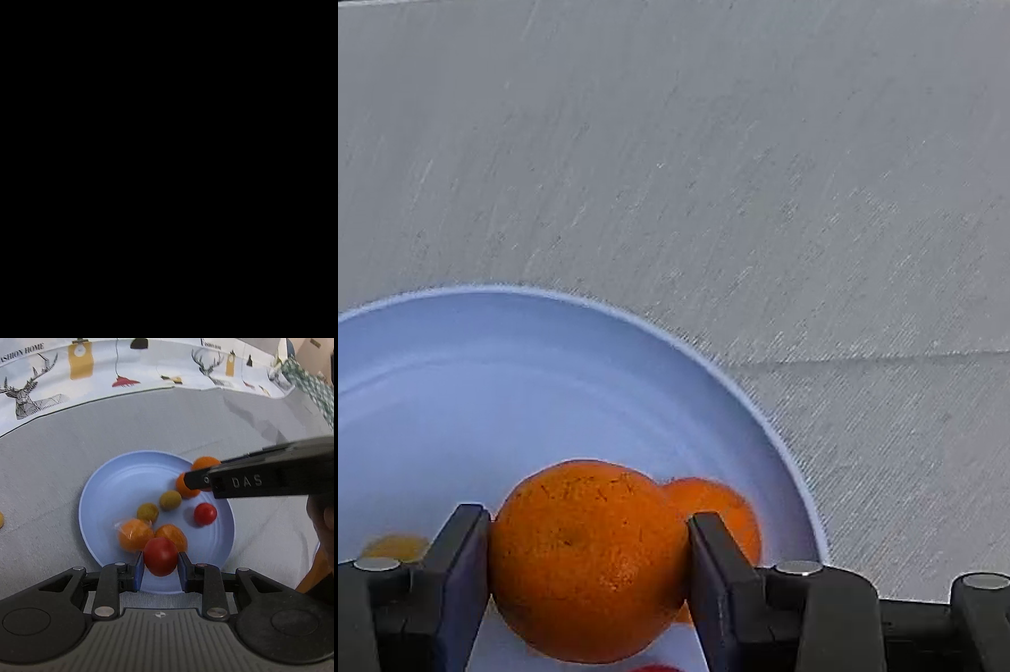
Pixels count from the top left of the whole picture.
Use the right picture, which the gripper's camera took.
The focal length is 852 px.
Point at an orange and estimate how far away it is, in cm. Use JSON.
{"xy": [588, 557], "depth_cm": 12.9}
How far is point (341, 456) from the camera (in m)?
0.258
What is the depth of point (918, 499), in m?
0.239
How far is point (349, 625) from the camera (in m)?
0.083
